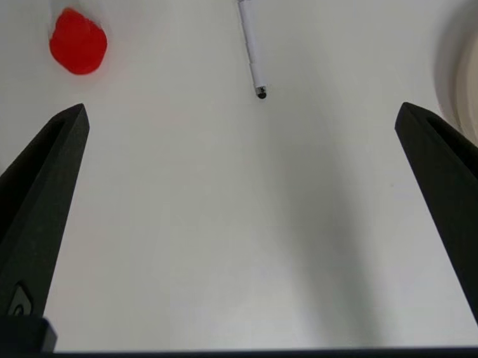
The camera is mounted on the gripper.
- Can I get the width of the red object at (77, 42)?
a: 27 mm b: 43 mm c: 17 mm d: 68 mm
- b
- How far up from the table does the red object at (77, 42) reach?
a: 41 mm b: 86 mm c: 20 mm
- a
